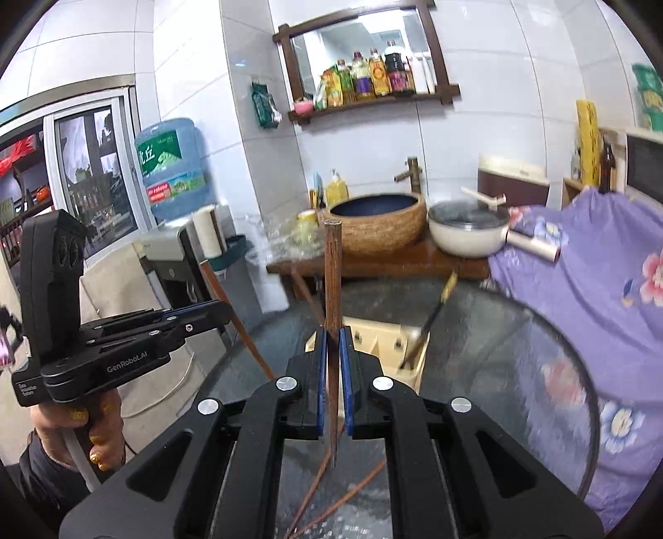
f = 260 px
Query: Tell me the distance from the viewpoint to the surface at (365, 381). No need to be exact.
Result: About 8cm.
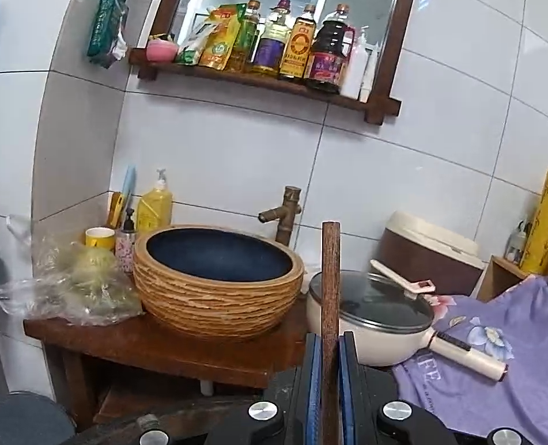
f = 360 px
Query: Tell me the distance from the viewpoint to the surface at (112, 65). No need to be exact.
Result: About 79cm.
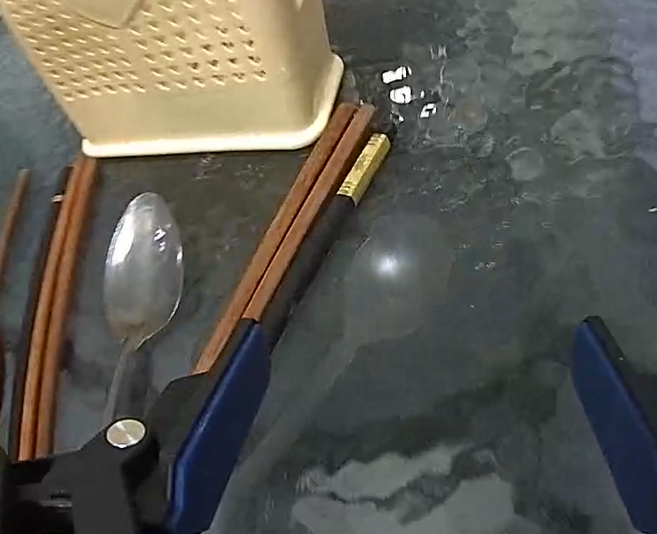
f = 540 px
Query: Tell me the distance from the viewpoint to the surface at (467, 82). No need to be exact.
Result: About 22cm.
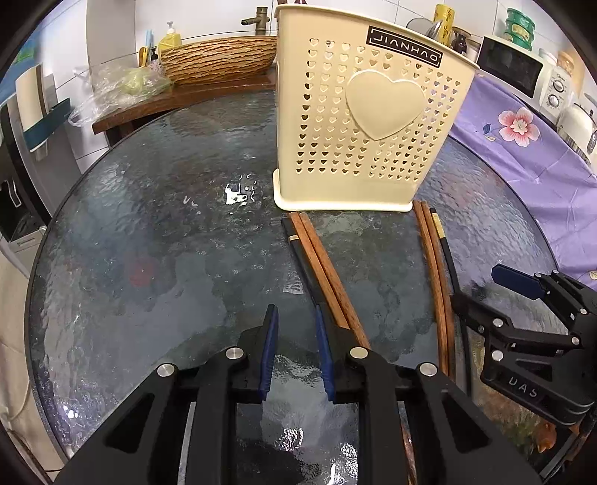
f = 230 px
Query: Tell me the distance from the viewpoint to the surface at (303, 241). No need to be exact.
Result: About 16cm.
